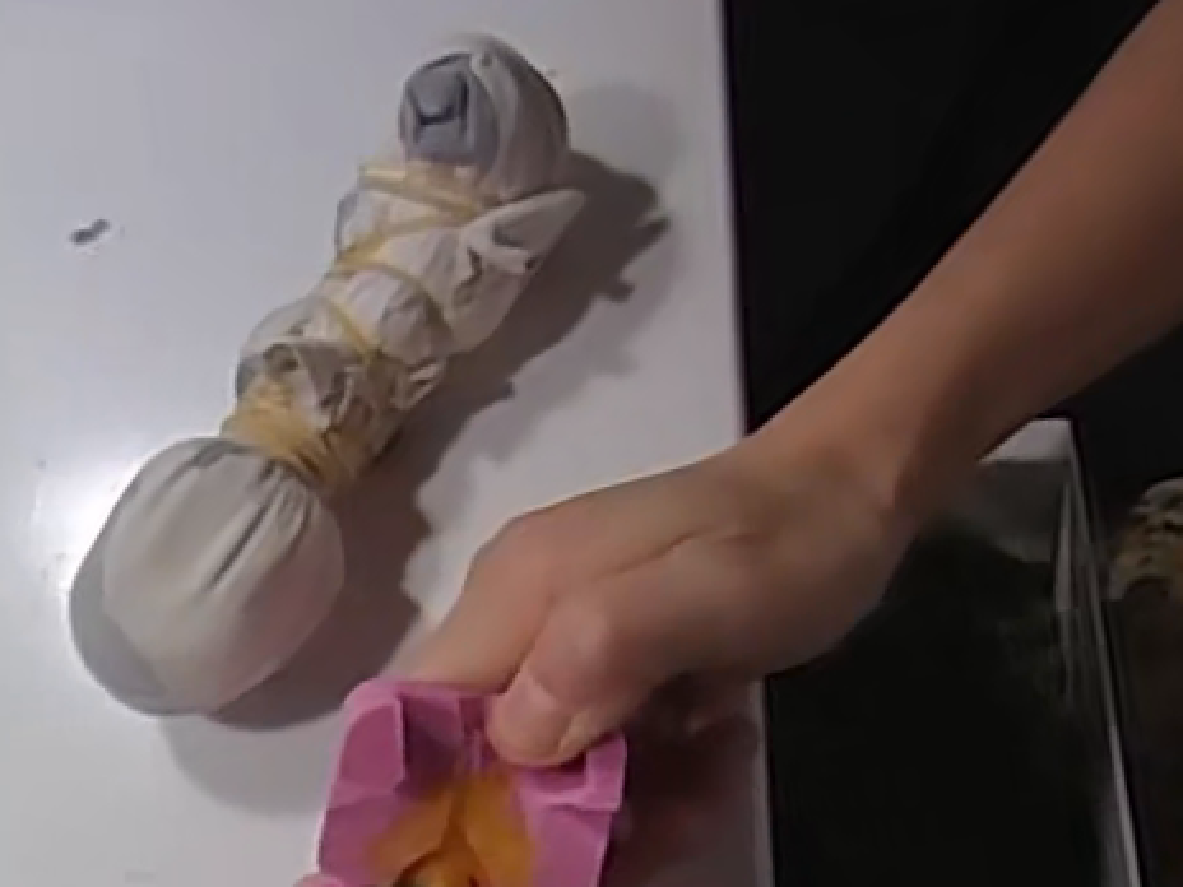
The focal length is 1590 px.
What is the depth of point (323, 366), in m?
0.316
